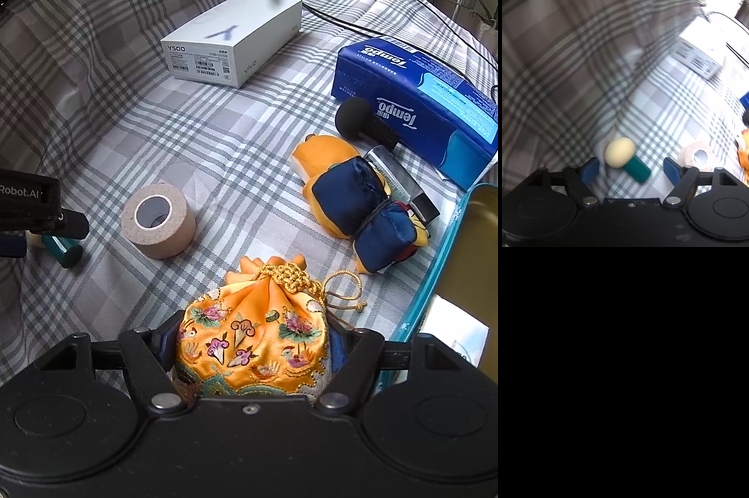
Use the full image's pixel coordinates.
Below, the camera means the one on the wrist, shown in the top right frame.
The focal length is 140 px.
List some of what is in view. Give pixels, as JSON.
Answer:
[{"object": "small mushroom-shaped toy", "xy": [625, 159]}]

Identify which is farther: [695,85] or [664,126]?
[695,85]

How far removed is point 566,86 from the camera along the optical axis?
15.0cm

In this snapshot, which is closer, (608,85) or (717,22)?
(608,85)

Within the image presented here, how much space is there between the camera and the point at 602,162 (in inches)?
6.95

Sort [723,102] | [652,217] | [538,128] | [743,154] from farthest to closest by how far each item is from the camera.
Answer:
[723,102]
[743,154]
[538,128]
[652,217]

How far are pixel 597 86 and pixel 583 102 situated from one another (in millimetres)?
29

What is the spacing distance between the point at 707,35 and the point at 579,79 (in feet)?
1.029

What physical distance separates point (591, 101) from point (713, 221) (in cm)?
18.7

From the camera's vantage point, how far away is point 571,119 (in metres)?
0.181

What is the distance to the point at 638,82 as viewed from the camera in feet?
0.771

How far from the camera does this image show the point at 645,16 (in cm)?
16.9

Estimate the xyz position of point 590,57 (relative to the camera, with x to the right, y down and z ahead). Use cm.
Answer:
(-4.3, -7.9, 15.3)

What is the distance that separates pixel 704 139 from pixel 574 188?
21.9cm

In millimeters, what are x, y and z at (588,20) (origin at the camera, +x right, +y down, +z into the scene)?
(-42, -111, 120)

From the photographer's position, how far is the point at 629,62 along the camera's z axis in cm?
18.7

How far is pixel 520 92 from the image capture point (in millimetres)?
107

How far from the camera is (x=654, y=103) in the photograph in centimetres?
22.8
